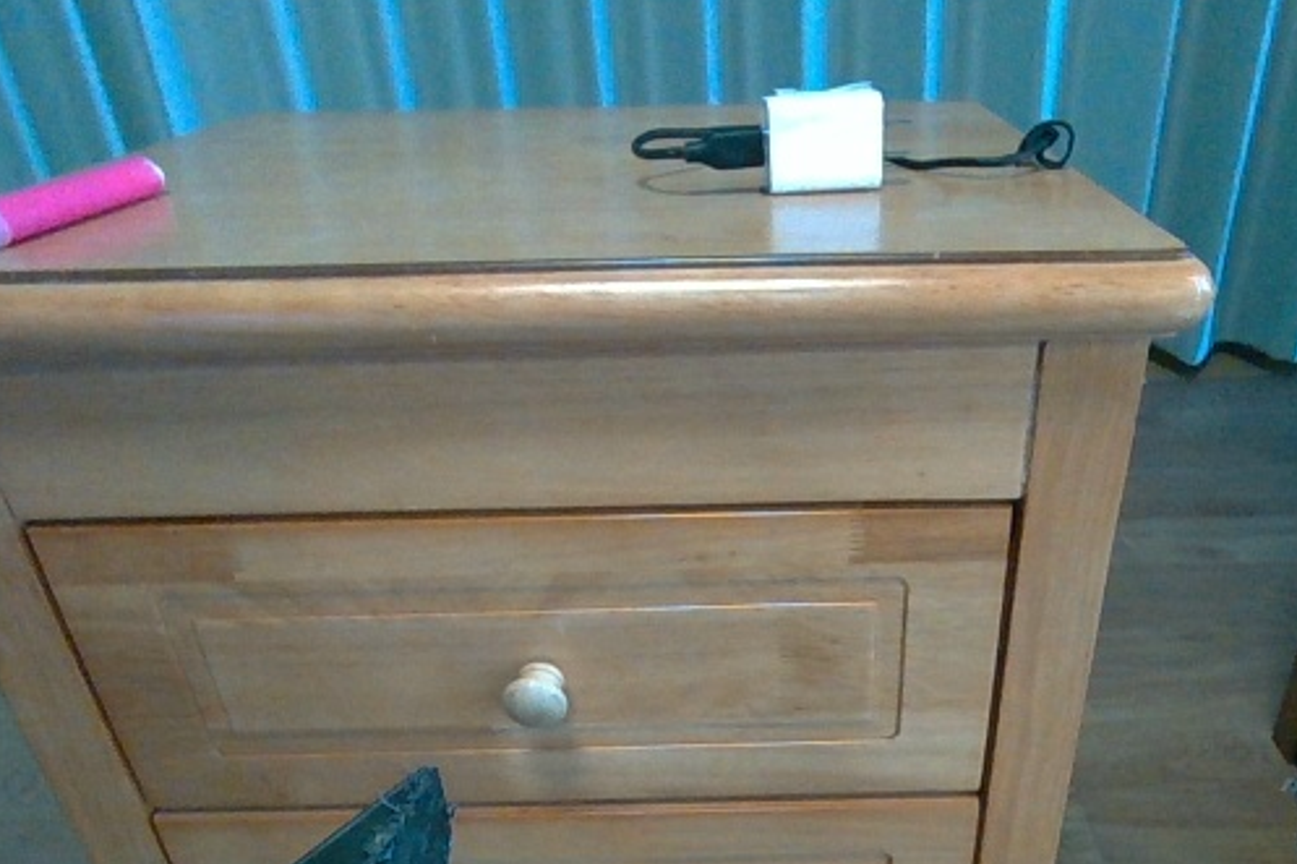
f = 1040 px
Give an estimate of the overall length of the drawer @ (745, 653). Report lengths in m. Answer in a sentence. It comes to about 0.373m.
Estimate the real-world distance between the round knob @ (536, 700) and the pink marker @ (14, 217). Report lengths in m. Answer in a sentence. I get 0.261m.
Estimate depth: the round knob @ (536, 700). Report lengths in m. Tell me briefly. Close to 0.410m.
